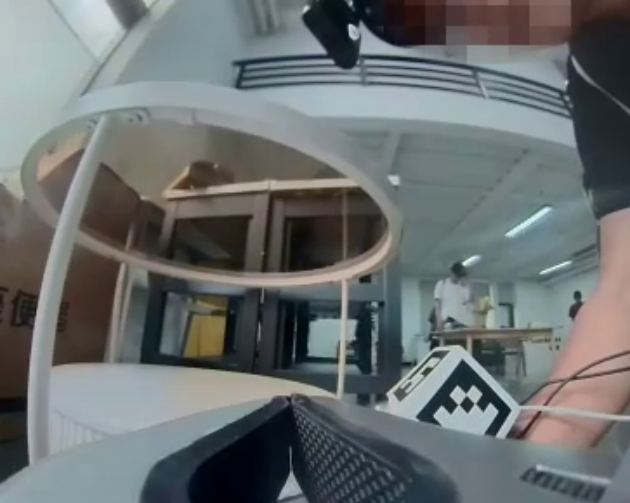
The thin white table leg seen at (56, 290) sits 11.1 centimetres from the camera.
The picture puts the point at (516, 156) at a depth of 304.2 centimetres.
The z-distance from the camera to the point at (335, 118) is 258.9 centimetres.
Relative to the camera, the point at (367, 163) sits at a depth of 24.3 centimetres.
The z-distance from the camera to the point at (63, 434) is 13.7 centimetres.
Relative to the camera, the point at (290, 425) sits at a depth of 9.6 centimetres.
In camera coordinates, the point at (398, 340) has a depth of 69.7 centimetres.
In this image, the depth of the point at (117, 193) is roughly 63.5 centimetres.
